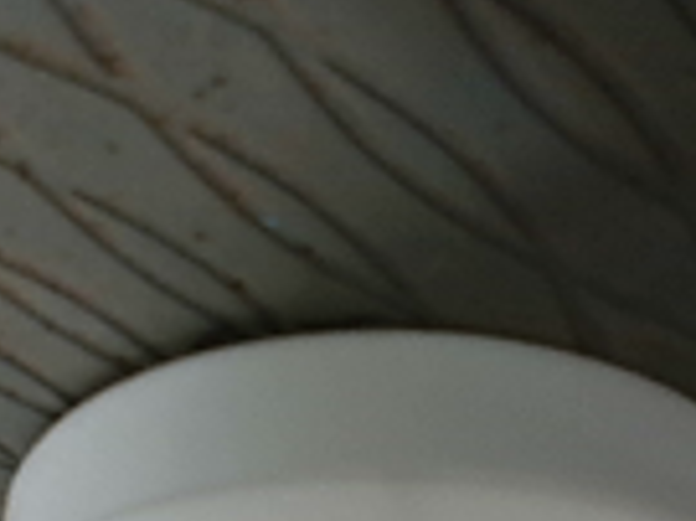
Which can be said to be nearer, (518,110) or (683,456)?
(518,110)

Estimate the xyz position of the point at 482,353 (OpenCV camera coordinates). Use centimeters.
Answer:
(0.9, 0.6, 10.9)

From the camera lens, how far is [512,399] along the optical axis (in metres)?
0.108

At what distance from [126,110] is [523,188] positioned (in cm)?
2.4

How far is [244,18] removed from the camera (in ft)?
0.278

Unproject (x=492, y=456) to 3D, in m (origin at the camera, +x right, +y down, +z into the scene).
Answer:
(0.010, 0.013, 0.106)

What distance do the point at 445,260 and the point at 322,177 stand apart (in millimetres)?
11

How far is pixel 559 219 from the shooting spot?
98 millimetres

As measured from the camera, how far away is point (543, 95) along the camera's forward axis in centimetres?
8.9

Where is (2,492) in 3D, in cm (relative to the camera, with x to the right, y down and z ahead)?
(-2.9, 2.0, 13.1)

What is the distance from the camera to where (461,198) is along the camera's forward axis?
97mm

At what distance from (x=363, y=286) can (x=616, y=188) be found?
19 mm

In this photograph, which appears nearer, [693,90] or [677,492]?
[693,90]

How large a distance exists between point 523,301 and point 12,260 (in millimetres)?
34

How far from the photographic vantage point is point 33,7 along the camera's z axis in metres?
0.085

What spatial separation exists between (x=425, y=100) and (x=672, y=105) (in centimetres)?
1.4

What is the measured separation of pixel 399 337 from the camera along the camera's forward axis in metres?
0.109

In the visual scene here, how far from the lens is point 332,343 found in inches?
4.30

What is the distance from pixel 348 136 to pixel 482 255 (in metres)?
0.014

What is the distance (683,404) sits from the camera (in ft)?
0.372
